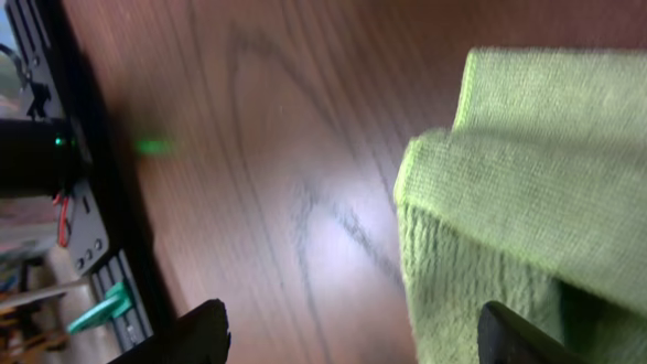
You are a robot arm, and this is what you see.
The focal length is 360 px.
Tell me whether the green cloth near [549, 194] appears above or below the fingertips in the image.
Above
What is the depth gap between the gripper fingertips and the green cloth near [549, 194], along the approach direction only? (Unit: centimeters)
Approximately 2.1 centimetres
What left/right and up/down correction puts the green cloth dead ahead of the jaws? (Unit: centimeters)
5.7 centimetres right / 3.0 centimetres up
